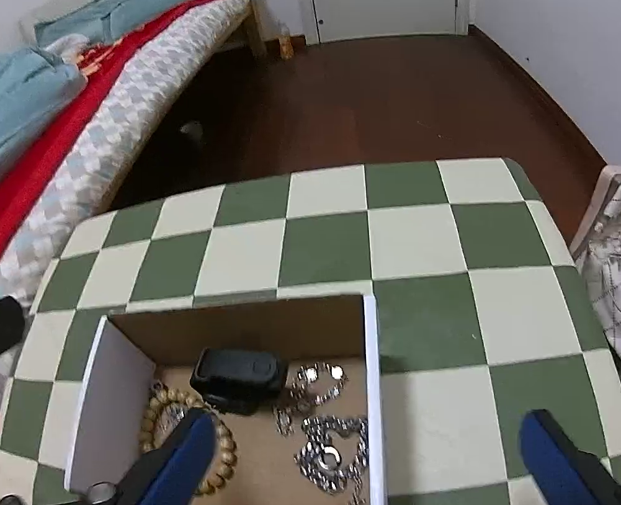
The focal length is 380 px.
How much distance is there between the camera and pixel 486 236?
30.0 centimetres

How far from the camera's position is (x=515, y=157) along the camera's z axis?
1.050 meters

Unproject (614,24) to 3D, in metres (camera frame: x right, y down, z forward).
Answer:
(0.770, -0.672, 0.652)

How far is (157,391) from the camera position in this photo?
0.255 m

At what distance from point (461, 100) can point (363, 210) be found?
124.4 centimetres

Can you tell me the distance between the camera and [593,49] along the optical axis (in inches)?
31.23

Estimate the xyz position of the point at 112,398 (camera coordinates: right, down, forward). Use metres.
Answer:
(-0.135, 0.090, 0.217)

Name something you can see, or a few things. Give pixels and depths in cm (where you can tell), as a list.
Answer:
- open cardboard box [122,373]: 23.4 cm
- green-and-white checkered table [432,243]: 30.5 cm
- black watch-like band [237,373]
- wooden bead bracelet [162,404]

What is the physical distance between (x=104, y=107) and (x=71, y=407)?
64.7 centimetres

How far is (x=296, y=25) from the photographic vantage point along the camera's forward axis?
1.916 m

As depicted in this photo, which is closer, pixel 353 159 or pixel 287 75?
pixel 353 159

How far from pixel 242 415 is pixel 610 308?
0.594m

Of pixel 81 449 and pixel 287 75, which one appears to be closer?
pixel 81 449

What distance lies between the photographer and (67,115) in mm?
661

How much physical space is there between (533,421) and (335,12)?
2.261 metres

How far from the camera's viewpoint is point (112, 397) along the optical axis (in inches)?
8.55

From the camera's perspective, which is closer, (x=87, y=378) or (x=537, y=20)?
(x=87, y=378)

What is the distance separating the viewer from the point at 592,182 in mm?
935
